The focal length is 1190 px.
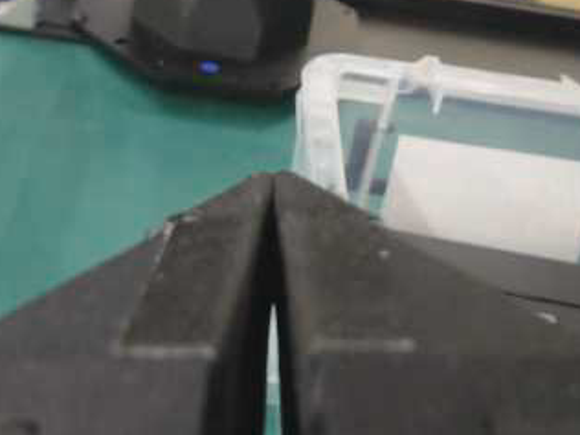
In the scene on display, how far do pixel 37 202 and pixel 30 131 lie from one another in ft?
0.251

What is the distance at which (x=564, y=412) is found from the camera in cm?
8.5

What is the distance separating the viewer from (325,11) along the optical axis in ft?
2.913

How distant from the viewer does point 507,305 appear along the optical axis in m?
0.106

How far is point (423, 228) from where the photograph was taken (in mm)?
551

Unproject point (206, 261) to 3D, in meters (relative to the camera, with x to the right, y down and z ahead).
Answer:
(-0.008, 0.004, 0.119)

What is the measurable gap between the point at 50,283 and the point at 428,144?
0.201m

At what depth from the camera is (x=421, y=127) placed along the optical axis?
51.8 centimetres

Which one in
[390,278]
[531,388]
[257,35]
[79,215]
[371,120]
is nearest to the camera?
[531,388]

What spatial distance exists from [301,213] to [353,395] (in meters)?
0.048

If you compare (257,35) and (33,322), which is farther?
(257,35)

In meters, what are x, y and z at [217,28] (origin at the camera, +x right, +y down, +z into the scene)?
(-0.047, -0.124, 0.775)

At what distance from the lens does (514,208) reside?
54.7cm

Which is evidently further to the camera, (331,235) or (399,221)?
(399,221)

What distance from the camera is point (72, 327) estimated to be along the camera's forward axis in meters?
0.099

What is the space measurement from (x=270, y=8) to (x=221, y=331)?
69.4 centimetres

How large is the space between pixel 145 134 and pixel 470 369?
2.113ft

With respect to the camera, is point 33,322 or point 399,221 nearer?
point 33,322

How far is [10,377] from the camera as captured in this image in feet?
0.294

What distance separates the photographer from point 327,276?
4.47 inches

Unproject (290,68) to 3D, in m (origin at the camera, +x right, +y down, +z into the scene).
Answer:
(0.001, -0.100, 0.799)

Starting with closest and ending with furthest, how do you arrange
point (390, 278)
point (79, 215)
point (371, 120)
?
point (390, 278), point (371, 120), point (79, 215)

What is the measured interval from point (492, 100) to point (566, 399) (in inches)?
16.98
